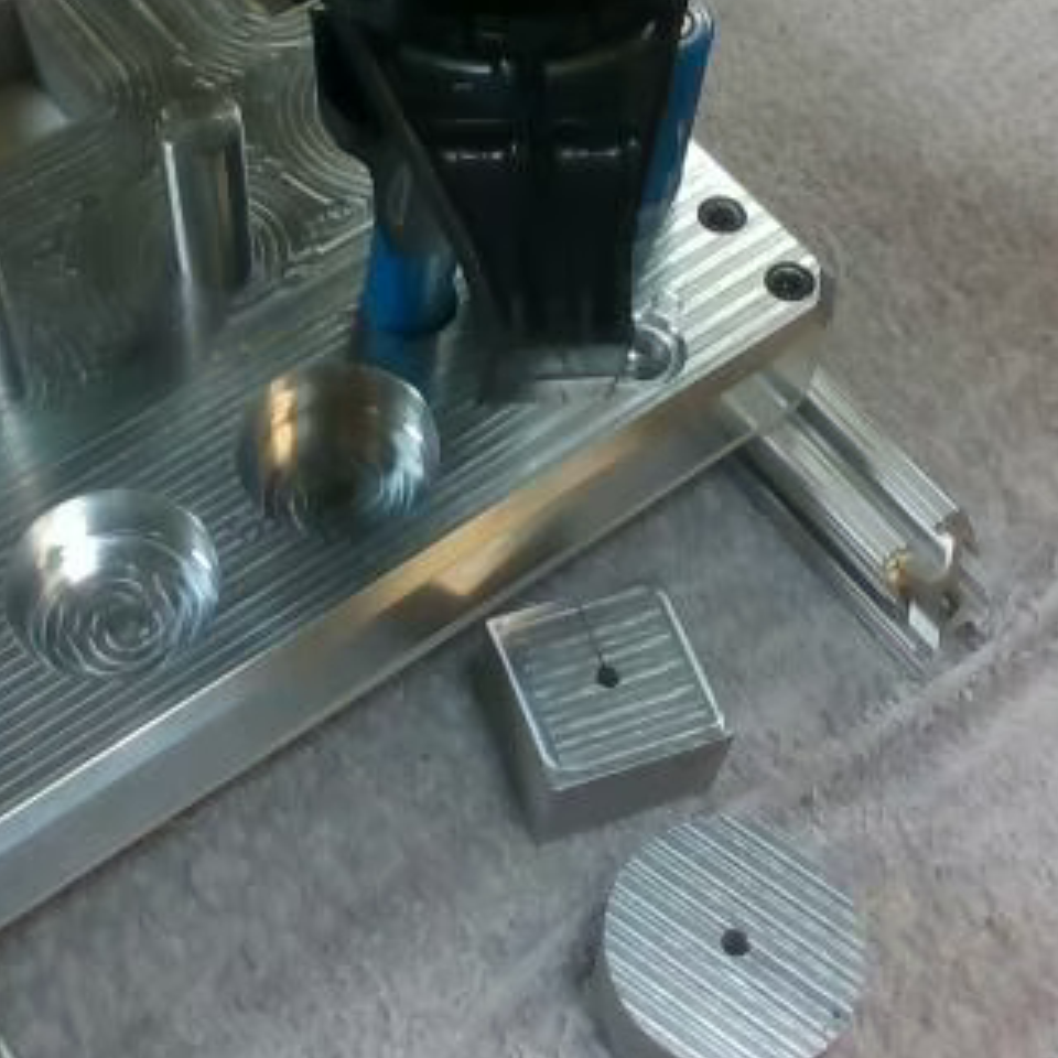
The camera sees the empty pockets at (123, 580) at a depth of 38.5 cm.
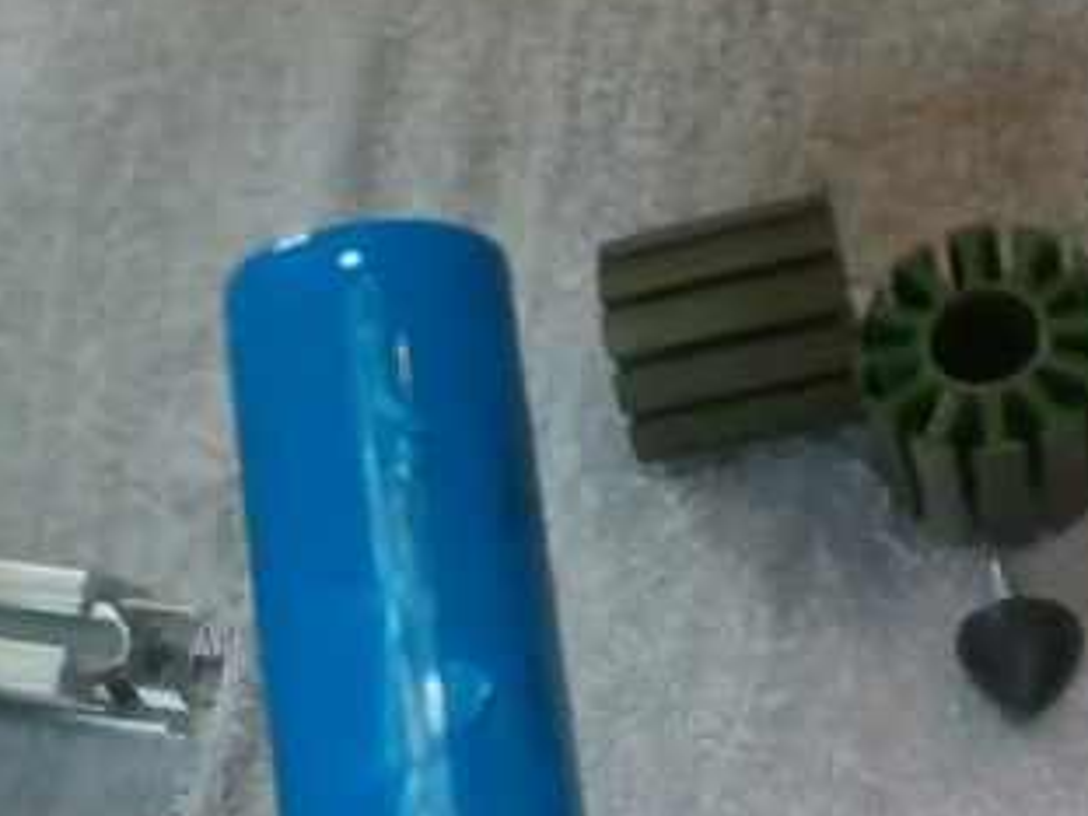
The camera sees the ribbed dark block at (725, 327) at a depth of 35.9 cm.
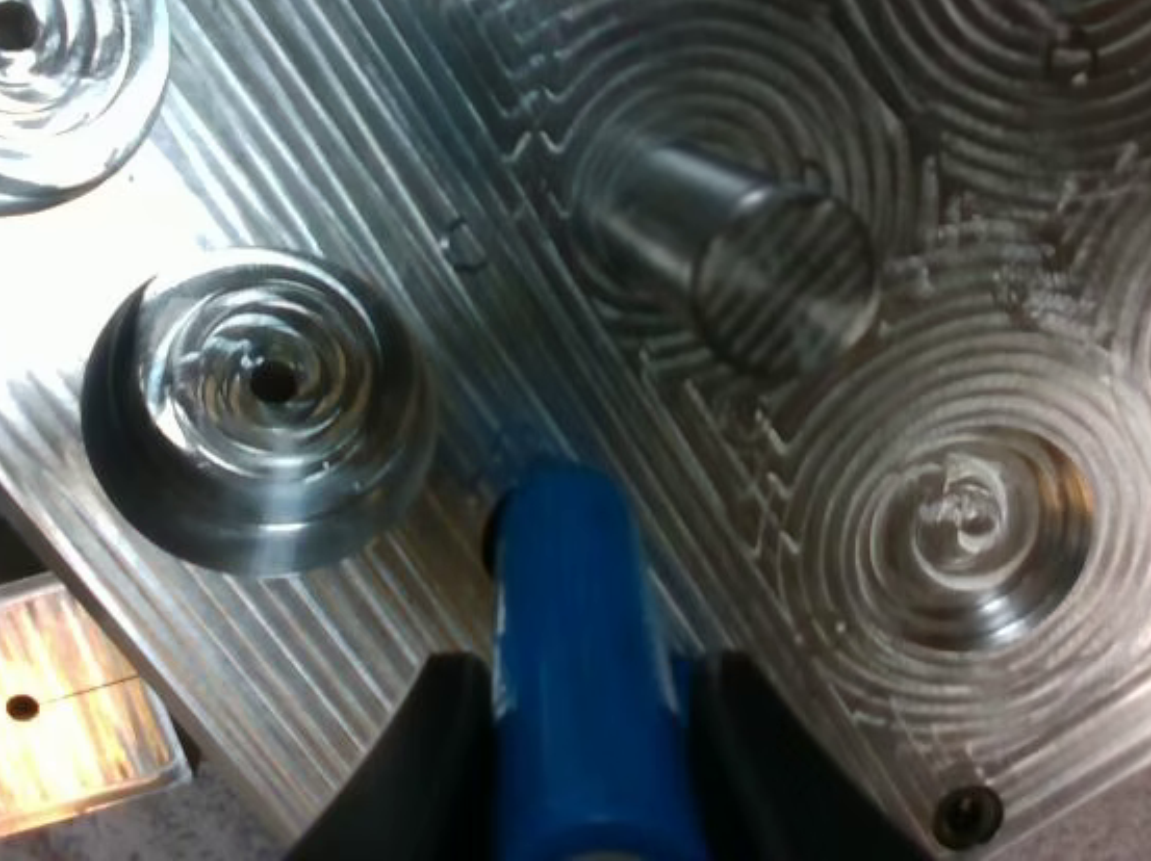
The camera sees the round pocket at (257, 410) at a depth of 15.6 cm.
